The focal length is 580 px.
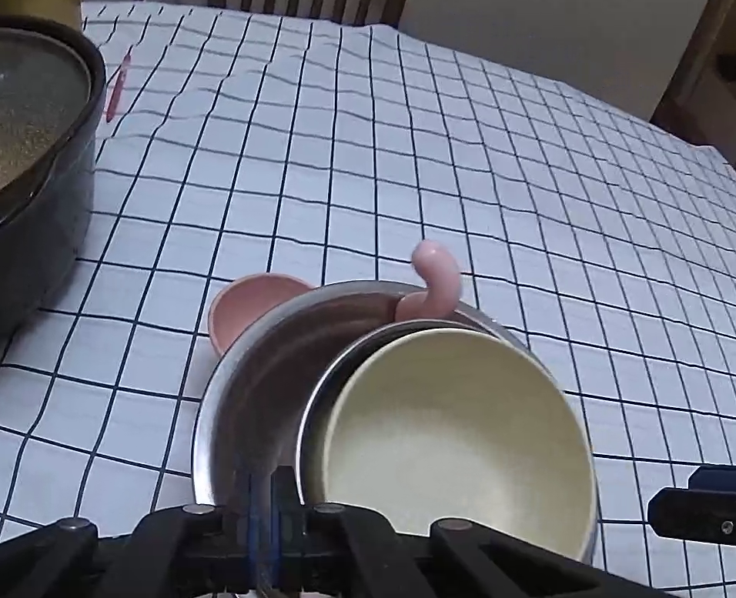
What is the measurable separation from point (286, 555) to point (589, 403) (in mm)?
349

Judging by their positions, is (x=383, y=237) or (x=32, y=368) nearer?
(x=32, y=368)

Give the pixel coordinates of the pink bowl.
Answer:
(250, 307)

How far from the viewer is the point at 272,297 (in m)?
0.313

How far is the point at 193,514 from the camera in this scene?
0.331ft

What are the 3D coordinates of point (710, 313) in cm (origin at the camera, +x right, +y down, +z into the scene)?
(35.5, 0.8, 51.7)

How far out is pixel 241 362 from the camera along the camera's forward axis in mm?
235

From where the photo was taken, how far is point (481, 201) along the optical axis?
0.516 metres

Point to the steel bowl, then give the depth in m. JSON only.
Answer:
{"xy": [261, 384], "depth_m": 0.242}

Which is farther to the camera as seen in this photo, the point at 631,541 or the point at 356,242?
the point at 356,242

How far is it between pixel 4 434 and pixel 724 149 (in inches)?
128.65

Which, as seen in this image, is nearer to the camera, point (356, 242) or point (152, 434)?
point (152, 434)

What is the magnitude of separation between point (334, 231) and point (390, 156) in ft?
0.412

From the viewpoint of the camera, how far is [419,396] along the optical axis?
21.8 cm

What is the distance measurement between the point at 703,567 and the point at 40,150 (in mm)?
491

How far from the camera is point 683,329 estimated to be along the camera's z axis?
1.595 ft

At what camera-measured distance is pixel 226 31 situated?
62.9 centimetres

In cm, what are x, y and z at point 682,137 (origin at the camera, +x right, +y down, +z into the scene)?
(173.4, -88.3, 271.6)

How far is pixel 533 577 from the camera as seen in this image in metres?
0.081
